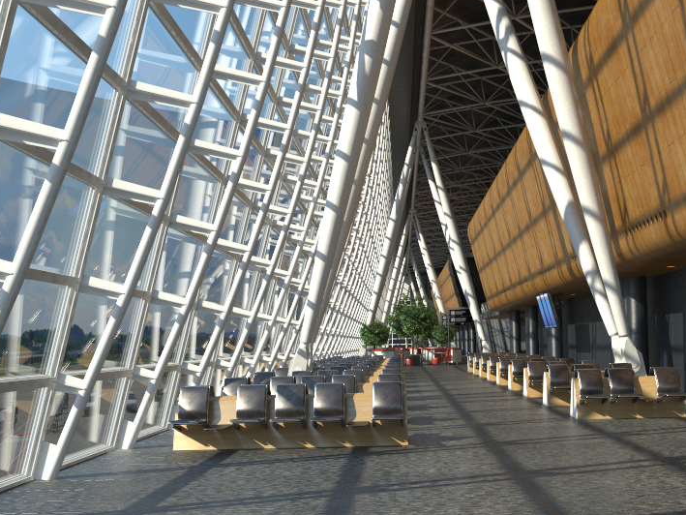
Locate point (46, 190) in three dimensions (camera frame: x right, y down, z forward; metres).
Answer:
(-2.31, -0.52, 6.87)

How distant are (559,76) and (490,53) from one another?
30.5m

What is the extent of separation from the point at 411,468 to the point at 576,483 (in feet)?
6.63

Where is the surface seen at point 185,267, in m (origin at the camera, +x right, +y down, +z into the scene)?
(-2.56, 0.18, 14.05)

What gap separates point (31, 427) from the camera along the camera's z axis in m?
9.32

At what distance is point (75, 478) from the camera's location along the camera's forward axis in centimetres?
941

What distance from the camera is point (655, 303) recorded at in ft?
73.5

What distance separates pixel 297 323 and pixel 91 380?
53.4 feet

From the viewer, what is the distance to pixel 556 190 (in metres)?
21.2

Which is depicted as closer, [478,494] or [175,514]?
[175,514]

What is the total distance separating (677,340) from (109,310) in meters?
14.8

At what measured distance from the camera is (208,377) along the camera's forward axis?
17.5 m

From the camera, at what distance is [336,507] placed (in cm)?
725

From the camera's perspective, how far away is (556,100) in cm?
1860

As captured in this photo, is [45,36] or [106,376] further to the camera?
[106,376]

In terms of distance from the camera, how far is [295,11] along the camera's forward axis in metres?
18.2

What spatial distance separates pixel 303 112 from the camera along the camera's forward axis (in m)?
21.9

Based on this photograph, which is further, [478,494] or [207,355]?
[207,355]

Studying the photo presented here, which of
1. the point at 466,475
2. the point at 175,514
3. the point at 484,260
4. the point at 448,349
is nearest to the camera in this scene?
the point at 175,514

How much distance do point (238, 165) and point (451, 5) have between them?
91.2 feet

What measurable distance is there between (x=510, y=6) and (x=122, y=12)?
121ft

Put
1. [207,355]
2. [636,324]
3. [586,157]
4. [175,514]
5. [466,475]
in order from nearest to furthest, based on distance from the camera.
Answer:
[175,514] → [466,475] → [207,355] → [586,157] → [636,324]

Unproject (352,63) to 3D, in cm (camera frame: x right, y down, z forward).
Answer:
(35, -647, 2910)
